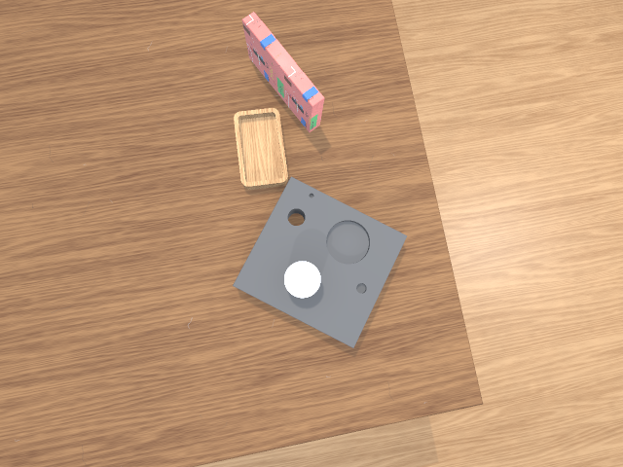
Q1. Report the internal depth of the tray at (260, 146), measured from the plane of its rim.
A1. about 1.2 centimeters

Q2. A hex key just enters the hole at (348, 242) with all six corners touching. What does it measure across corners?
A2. about 5.5 centimeters

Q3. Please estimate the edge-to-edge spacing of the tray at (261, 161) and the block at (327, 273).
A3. about 0.5 centimeters

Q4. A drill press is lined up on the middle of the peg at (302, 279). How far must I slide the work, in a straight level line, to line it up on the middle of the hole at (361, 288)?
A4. about 7.4 centimeters

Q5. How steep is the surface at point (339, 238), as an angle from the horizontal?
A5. about 0°

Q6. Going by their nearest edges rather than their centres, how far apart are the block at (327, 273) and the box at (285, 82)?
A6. about 7.5 centimeters

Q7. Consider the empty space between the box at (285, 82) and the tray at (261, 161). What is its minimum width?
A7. about 1.9 centimeters

